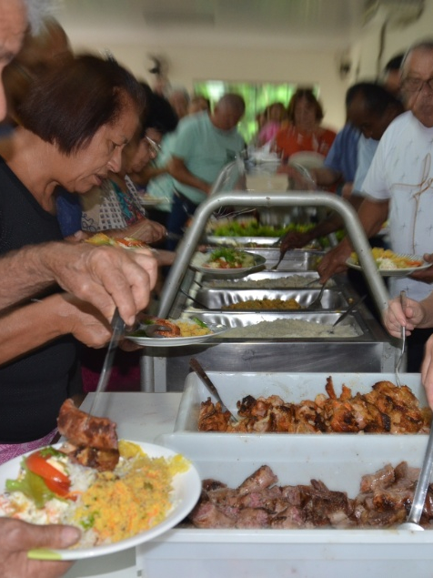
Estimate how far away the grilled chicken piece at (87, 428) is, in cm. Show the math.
Endpoints: (58, 415), (118, 446)
Real size ≈ 11.7 cm
Size in the image = √((118 − 58)² + (446 − 415)²) = 68 px
Focal length ≈ 630 px
Depth = focal length × real size ÷ size in the image = 630 × 11.7 ÷ 68 = 108.4 cm
